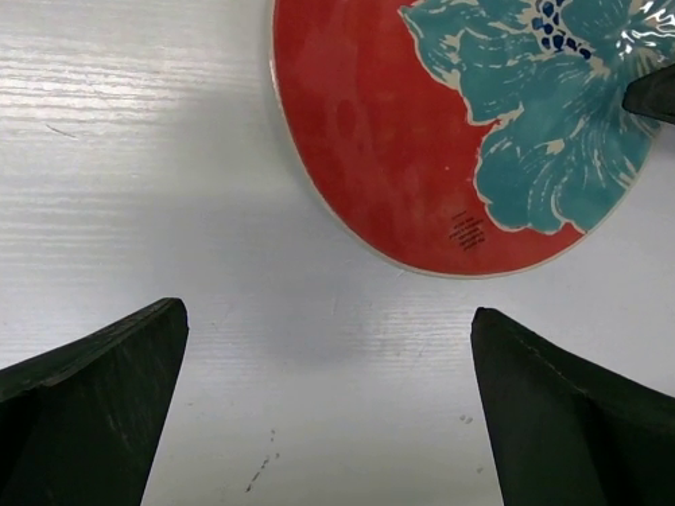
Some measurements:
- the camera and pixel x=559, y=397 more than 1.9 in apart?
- Yes.
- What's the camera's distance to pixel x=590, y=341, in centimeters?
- Approx. 33.1 cm.
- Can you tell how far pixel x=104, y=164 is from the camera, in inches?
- Approx. 9.3 in.
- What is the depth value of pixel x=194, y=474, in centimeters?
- Approx. 28.2 cm.
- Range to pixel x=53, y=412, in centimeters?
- Approx. 8.5 cm.
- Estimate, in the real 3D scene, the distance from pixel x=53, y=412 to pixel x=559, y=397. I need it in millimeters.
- Approx. 83 mm.
